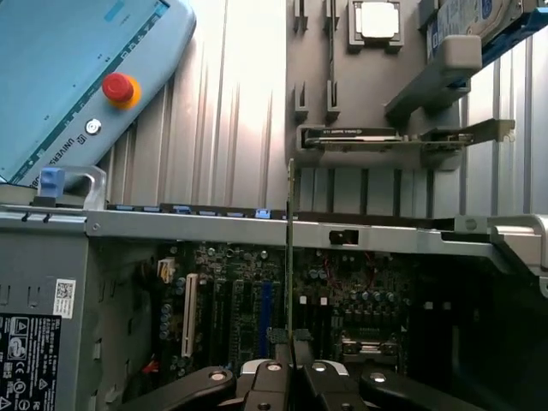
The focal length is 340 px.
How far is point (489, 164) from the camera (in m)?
0.41
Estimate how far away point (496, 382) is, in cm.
30.1
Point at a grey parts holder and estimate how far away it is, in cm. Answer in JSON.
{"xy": [360, 76], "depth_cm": 40.0}
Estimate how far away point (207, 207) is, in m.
0.38
